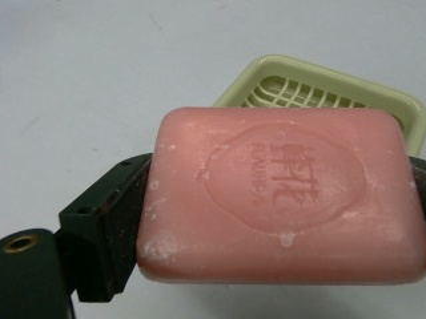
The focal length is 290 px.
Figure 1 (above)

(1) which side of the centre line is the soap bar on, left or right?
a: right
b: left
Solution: a
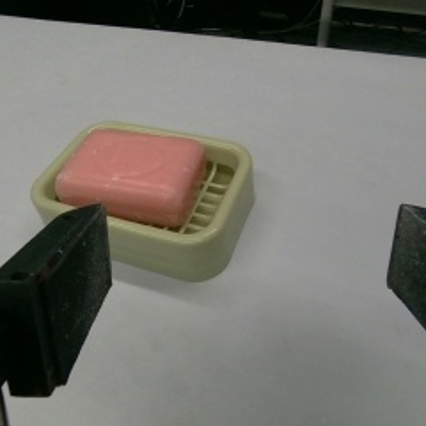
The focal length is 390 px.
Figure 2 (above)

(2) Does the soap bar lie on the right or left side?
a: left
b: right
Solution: a
